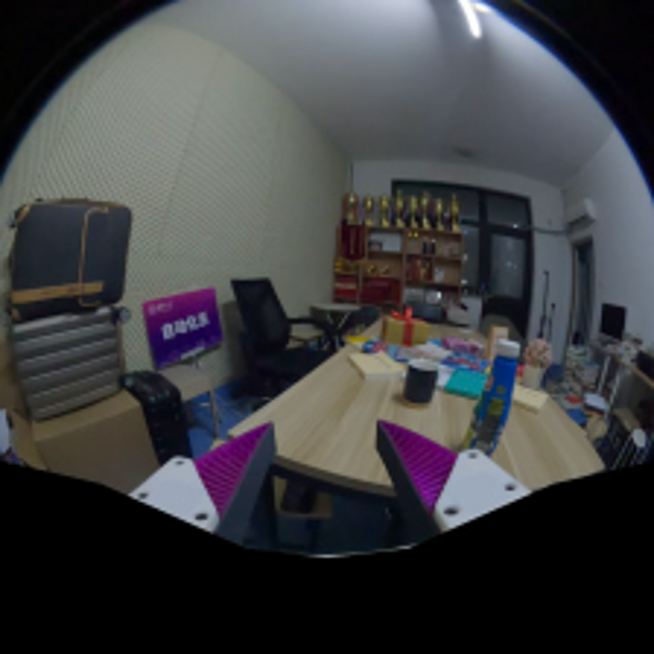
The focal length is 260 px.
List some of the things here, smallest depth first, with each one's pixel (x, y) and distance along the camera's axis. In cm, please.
1. blue bottle: [491, 410]; 33.3 cm
2. black mug: [421, 378]; 56.7 cm
3. teal notebook: [465, 383]; 68.4 cm
4. black suitcase: [162, 404]; 90.4 cm
5. gold gift box: [392, 334]; 112.8 cm
6. purple sign board: [182, 325]; 145.1 cm
7. black office chair: [272, 369]; 160.7 cm
8. black office chair: [430, 313]; 268.9 cm
9. gold trophy: [351, 202]; 351.9 cm

